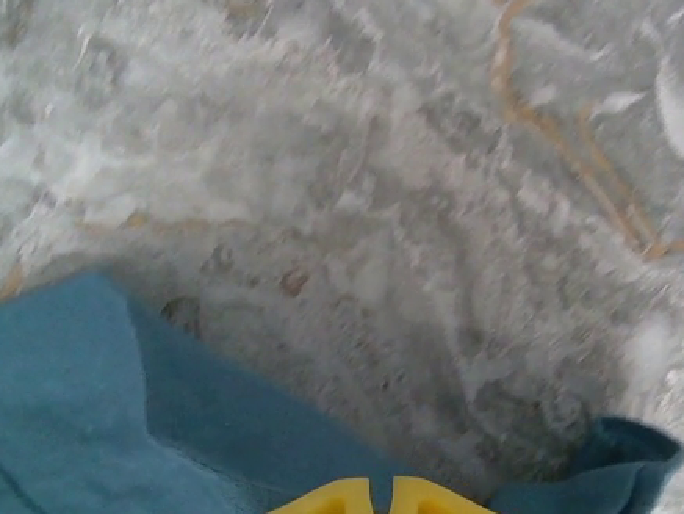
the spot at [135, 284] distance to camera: 173 millimetres
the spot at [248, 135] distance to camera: 168 millimetres
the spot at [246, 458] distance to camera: 172 millimetres
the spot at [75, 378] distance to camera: 171 millimetres
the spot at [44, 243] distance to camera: 170 millimetres
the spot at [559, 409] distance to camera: 186 millimetres
